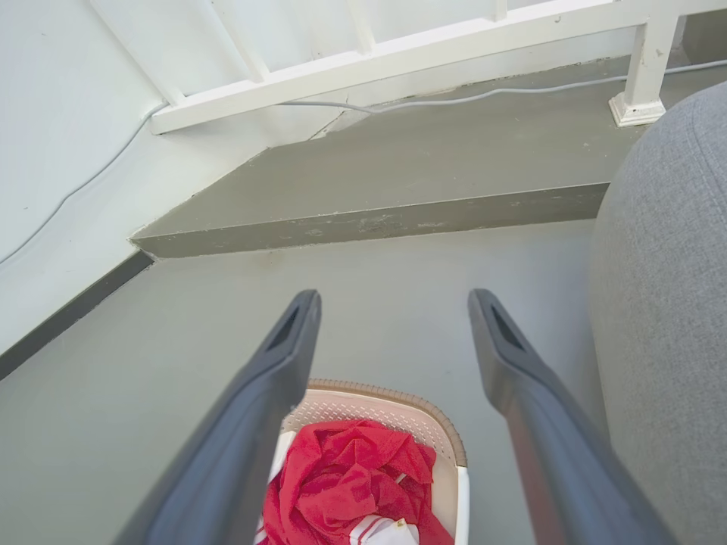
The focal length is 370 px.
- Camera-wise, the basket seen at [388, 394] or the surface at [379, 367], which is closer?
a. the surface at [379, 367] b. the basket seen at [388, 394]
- b
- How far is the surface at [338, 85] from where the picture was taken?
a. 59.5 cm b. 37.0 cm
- a
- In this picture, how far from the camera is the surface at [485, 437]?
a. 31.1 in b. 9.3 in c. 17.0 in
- c
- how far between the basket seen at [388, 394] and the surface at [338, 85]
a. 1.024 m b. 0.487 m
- b
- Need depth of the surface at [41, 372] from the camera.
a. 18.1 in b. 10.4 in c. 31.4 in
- c
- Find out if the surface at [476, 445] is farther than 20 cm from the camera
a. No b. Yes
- b
